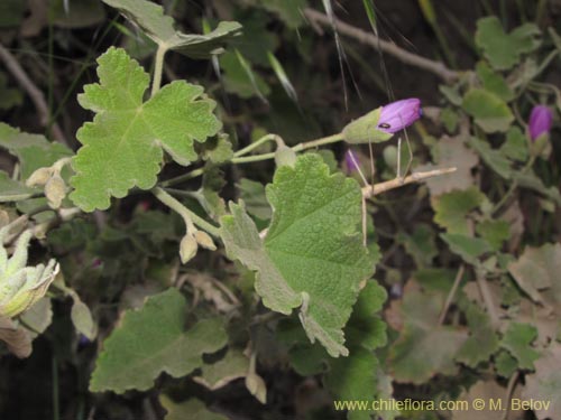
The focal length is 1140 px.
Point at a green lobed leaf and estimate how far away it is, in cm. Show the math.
Pixel: (306, 248)
Opposite edges: (297, 160), (333, 355)
Size in pixels = √((333 − 297)² + (355 − 160)²) = 198 px
Real size ≈ 5.5 cm
Depth = focal length × real size / size in pixels = 1140 × 5.5 / 198 = 31.7 cm
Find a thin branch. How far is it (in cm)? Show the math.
Pixel: (383, 45)
Opposite edges: (304, 11), (458, 77)
Size in pixels = √((458 − 304)² + (77 − 11)²) = 168 px
Real size ≈ 7.8 cm
Depth = focal length × real size / size in pixels = 1140 × 7.8 / 168 = 52.9 cm
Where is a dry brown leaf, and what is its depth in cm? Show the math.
Pixel: (451, 159)
Opposite edges: (438, 195), (462, 137)
Size in pixels = √((462 − 438)² + (195 − 137)²) = 63 px
Real size ≈ 2.7 cm
Depth = focal length × real size / size in pixels = 1140 × 2.7 / 63 = 48.9 cm
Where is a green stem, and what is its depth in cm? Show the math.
Pixel: (256, 156)
Opposite edges: (159, 183), (341, 133)
Size in pixels = √((341 − 159)² + (183 − 133)²) = 189 px
Real size ≈ 5.7 cm
Depth = focal length × real size / size in pixels = 1140 × 5.7 / 189 = 34.4 cm
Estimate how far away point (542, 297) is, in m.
0.436
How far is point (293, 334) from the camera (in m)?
0.374
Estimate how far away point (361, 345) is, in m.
0.371
